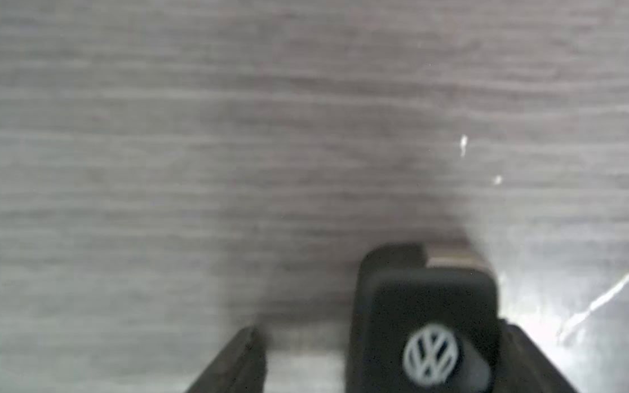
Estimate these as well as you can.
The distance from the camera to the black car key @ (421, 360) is 8.3cm.
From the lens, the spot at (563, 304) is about 9.6cm away.
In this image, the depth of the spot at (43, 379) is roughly 11.1cm.
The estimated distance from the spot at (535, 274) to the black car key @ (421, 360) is 3.8cm.
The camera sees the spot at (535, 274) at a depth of 9.4cm.
